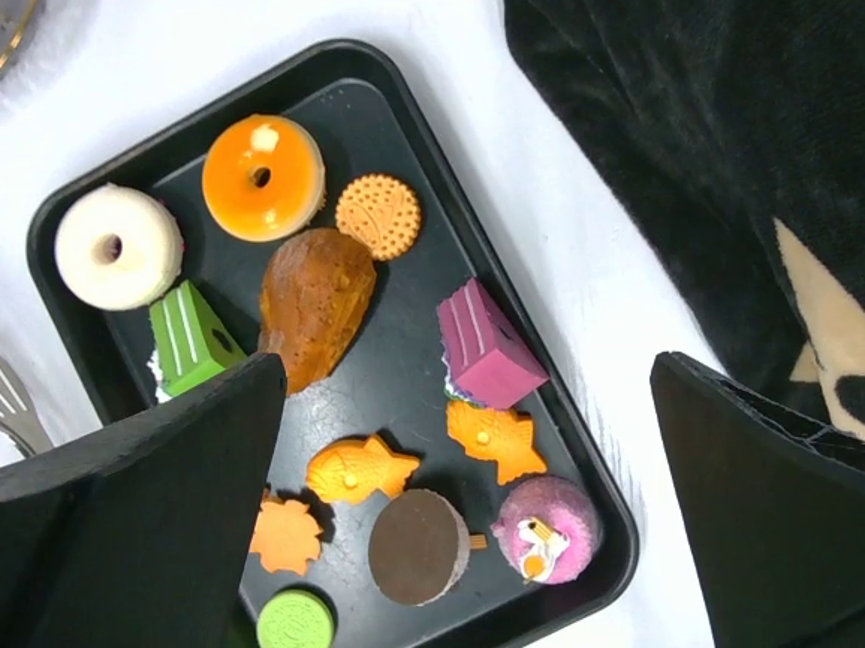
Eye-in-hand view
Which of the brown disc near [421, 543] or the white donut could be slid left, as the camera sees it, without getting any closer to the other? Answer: The white donut
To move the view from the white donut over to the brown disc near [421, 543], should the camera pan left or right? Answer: Right
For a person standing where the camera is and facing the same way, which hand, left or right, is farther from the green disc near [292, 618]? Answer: Right
